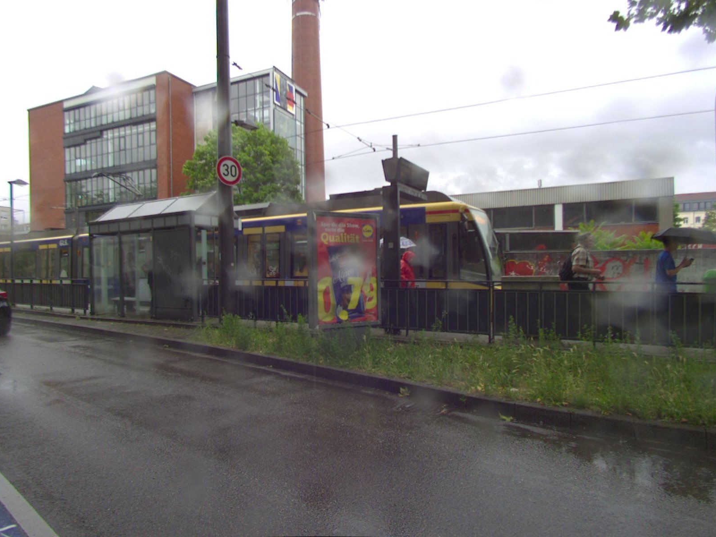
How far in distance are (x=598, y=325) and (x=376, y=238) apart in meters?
3.53

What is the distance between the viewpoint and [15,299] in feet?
31.3

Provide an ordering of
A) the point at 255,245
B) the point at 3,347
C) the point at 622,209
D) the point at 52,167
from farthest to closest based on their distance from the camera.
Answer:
the point at 52,167, the point at 622,209, the point at 255,245, the point at 3,347

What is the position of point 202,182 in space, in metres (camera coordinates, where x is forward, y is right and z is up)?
(30.87, -11.07, 5.91)

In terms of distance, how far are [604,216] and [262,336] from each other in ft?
65.5

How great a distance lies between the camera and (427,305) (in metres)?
7.71

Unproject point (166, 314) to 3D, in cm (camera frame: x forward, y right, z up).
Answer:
(1066, -472, -110)

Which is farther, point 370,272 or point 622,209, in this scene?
point 622,209

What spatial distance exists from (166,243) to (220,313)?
237cm

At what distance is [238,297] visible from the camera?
9576 millimetres

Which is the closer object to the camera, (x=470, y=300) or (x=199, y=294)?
(x=470, y=300)

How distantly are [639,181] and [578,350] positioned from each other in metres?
17.9

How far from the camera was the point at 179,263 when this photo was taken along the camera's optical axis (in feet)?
34.3

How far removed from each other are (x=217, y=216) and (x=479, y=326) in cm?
688

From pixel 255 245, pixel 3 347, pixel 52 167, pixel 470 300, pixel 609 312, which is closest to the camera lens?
pixel 609 312

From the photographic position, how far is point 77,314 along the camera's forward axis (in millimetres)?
12701

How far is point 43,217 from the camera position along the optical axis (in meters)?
42.7

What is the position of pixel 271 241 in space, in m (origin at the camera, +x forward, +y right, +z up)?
(12.28, -2.41, 0.74)

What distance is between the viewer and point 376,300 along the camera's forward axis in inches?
301

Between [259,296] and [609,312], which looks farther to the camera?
[259,296]

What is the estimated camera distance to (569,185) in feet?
71.4

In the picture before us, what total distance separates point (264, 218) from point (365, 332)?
20.7 feet

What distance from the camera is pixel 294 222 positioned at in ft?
39.6
